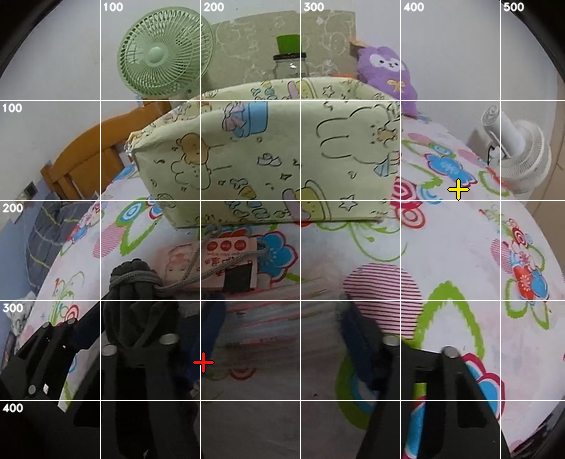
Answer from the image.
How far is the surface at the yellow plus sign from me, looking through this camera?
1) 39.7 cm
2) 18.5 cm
2) 18.5 cm

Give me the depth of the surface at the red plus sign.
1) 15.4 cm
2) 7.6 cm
2) 7.6 cm

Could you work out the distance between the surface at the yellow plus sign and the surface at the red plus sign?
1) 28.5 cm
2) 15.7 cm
1) 28.5 cm

